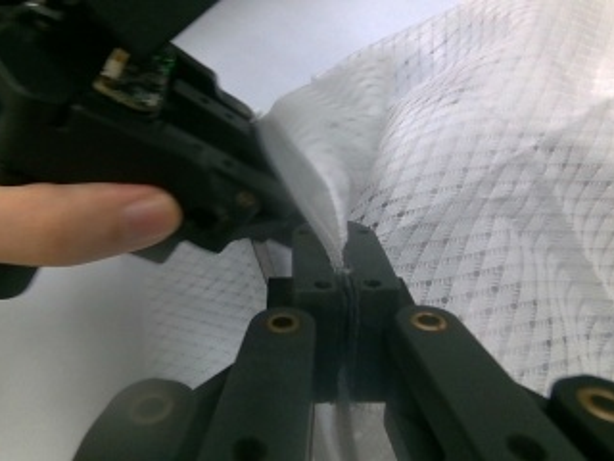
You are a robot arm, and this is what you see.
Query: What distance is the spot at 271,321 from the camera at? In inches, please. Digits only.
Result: 4
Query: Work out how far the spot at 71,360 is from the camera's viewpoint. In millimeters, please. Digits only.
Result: 203
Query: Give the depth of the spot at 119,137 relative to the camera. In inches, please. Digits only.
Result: 3
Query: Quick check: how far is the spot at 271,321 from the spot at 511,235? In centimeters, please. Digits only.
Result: 13
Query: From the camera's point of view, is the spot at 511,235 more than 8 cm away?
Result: Yes.
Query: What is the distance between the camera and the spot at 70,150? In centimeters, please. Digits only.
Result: 8
